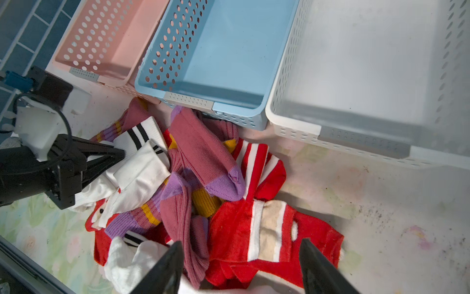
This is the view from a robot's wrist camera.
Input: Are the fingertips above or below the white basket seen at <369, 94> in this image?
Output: In the image, the fingertips are below the white basket seen at <369, 94>.
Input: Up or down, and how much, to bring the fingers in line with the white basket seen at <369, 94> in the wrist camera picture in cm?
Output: Target offset 4.9 centimetres up.
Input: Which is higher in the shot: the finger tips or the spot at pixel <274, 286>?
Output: The finger tips are higher in the shot.
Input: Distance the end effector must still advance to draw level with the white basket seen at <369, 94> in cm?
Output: About 20.1 centimetres.
